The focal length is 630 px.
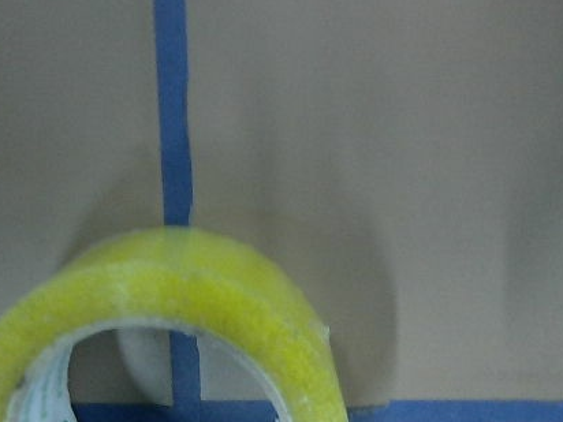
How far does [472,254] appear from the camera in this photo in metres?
0.207

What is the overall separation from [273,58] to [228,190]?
0.142 ft

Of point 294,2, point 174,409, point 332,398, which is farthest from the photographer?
point 174,409

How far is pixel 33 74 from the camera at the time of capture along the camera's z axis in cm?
19.7

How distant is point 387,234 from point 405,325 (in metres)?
0.032

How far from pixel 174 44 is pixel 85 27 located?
0.028 metres

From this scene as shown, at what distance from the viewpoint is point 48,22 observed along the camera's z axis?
195 millimetres

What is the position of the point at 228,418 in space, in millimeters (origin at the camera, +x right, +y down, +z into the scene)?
(-18, 72, 216)

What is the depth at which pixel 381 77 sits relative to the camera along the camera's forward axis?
0.198m

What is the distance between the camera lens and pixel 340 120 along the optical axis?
0.200 meters

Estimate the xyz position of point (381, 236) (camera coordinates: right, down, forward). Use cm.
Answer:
(3.2, 0.8, 20.6)

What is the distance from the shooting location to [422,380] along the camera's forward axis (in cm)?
21.4

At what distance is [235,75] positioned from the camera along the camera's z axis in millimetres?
198

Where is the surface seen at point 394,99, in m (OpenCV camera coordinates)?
(0.034, -0.034, 0.199)

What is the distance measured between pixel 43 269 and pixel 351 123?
11.2 cm

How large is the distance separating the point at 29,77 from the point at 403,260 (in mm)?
133

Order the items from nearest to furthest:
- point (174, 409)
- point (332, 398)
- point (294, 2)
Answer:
point (332, 398) → point (294, 2) → point (174, 409)

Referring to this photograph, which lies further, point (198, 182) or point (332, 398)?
point (198, 182)

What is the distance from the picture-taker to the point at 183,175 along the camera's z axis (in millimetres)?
202

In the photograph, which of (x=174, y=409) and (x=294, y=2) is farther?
(x=174, y=409)

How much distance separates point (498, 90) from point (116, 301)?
12.9cm

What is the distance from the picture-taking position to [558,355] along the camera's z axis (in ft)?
0.697
